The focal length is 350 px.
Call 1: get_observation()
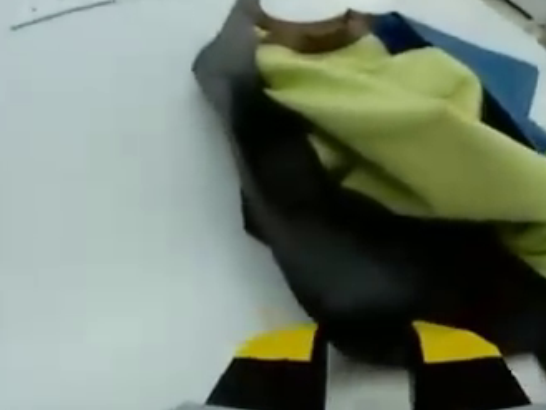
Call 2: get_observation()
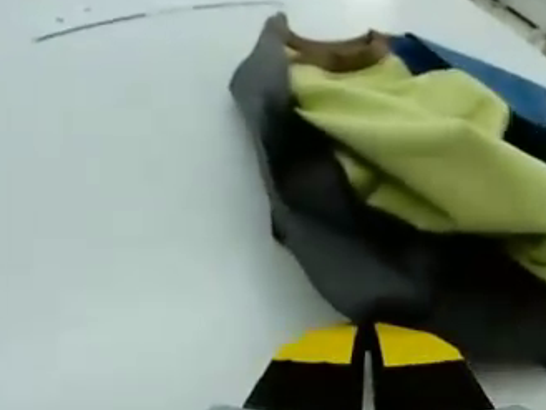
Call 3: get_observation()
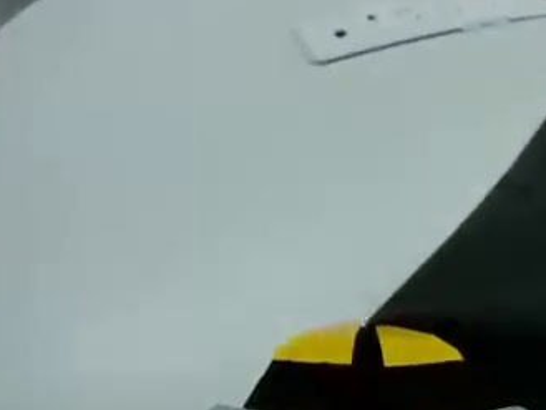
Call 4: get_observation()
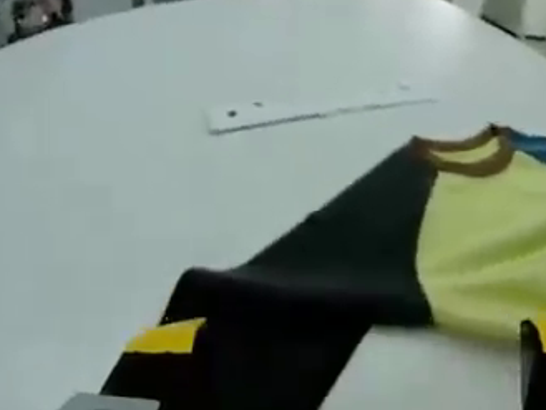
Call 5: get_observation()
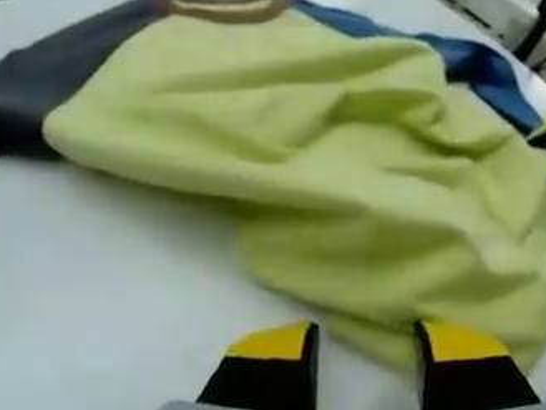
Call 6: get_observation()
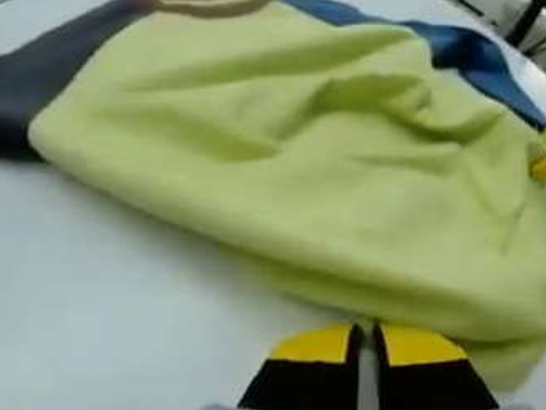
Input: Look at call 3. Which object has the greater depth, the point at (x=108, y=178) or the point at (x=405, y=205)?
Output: point at (x=108, y=178)
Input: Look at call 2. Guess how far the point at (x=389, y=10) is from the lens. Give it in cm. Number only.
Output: 40.2
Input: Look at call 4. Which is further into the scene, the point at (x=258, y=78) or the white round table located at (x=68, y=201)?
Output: point at (x=258, y=78)
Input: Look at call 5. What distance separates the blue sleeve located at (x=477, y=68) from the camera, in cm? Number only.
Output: 31.8
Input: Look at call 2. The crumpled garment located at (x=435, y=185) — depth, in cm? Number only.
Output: 15.0
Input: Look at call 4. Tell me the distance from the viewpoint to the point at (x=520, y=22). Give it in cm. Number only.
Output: 287.1
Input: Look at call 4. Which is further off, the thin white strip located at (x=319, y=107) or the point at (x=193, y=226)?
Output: thin white strip located at (x=319, y=107)
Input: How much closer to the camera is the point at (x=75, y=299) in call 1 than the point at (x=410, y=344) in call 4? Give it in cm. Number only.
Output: 6.6
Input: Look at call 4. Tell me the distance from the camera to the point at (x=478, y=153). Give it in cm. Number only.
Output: 32.5
